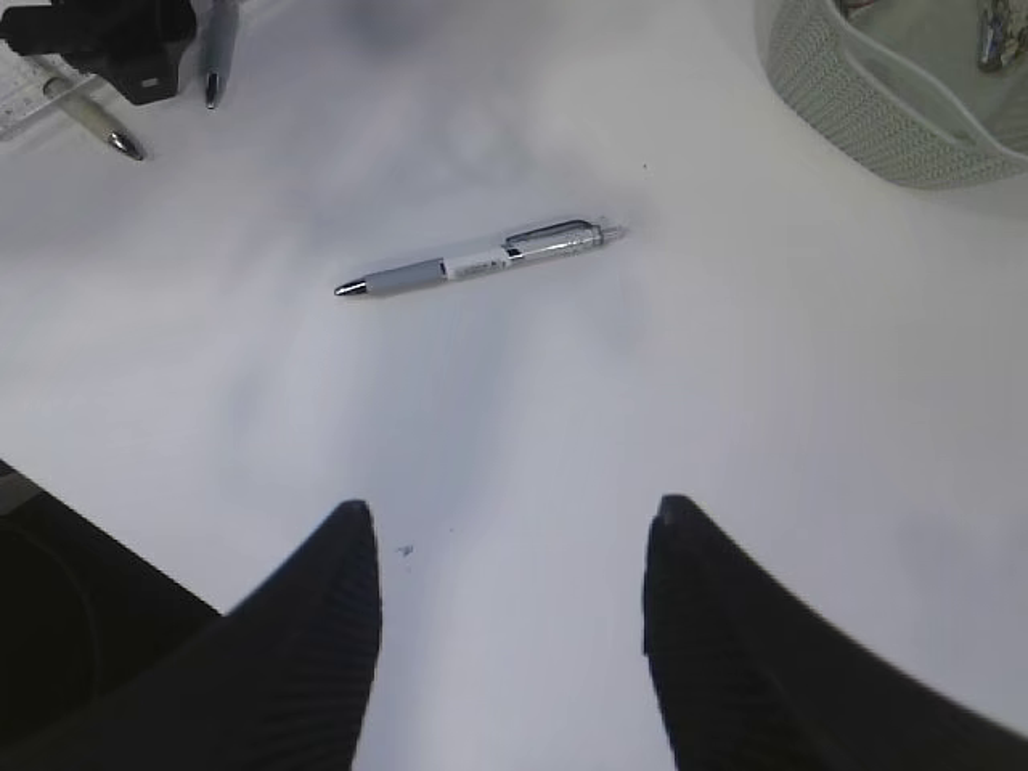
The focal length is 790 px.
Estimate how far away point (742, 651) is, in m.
0.08
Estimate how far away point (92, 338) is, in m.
0.38
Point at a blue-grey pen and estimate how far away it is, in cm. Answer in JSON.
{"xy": [575, 236], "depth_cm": 40.1}
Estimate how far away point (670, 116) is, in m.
0.42
